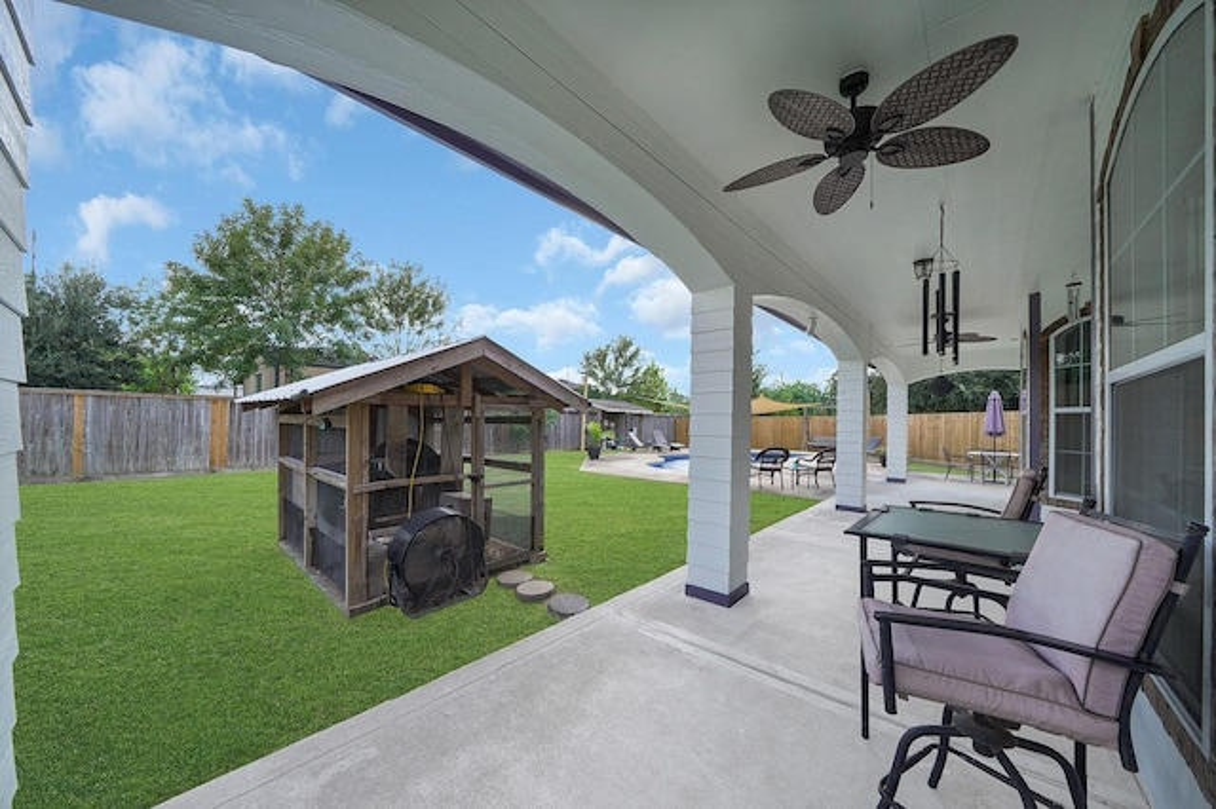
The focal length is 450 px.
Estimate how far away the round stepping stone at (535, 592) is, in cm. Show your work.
Endpoints: (515, 592), (555, 589)
Physical span ≈ 31.2 cm
Span in pixels = √((555 - 515)² + (592 - 589)²) = 40 px
Depth = focal length · physical span / span in pixels = 450 · 31.2 / 40 = 351.0 cm
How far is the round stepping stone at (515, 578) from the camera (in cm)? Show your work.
Endpoints: (497, 583), (532, 573)
Physical span ≈ 31.1 cm
Span in pixels = √((532 - 497)² + (583 - 573)²) = 36 px
Depth = focal length · physical span / span in pixels = 450 · 31.1 / 36 = 388.8 cm
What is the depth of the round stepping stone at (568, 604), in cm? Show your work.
Endpoints: (547, 609), (589, 601)
Physical span ≈ 32.0 cm
Span in pixels = √((589 - 547)² + (609 - 601)²) = 43 px
Depth = focal length · physical span / span in pixels = 450 · 32.0 / 43 = 334.9 cm
